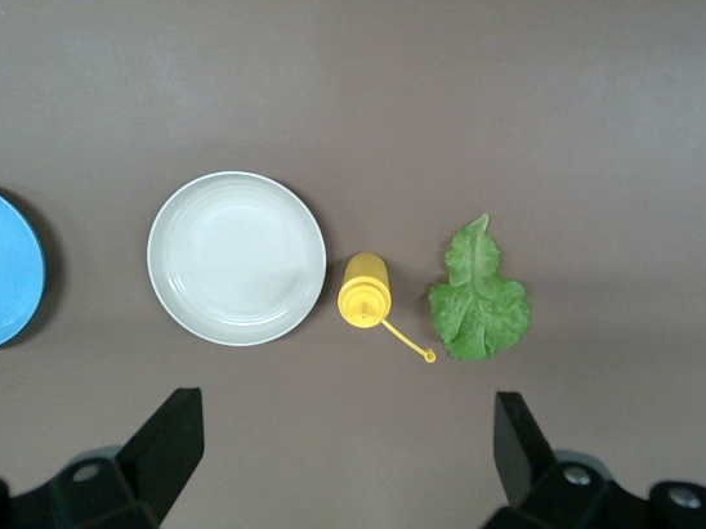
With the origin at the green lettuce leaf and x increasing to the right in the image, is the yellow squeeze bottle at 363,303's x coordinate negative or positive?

negative

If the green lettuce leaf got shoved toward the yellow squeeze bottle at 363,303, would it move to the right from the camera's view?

no

